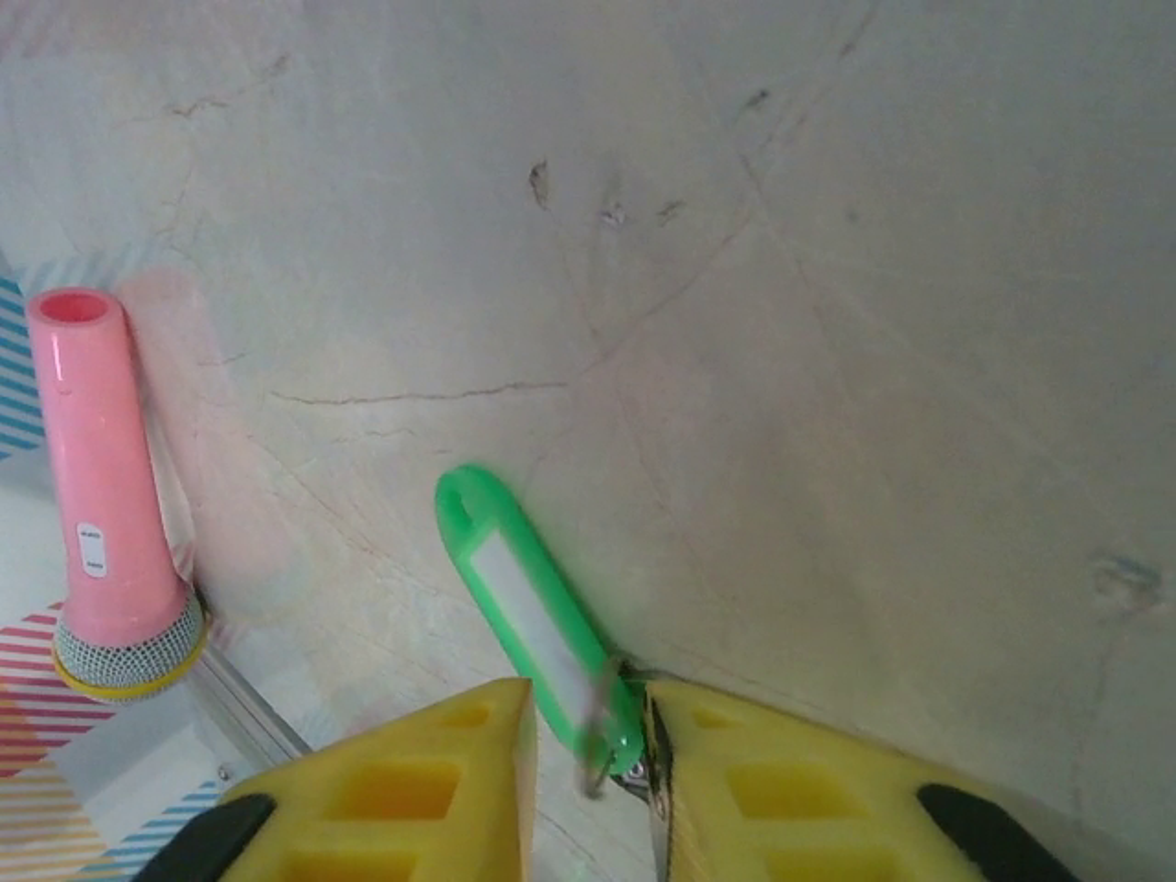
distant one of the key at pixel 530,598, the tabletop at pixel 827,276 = key
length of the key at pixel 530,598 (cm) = 4.8
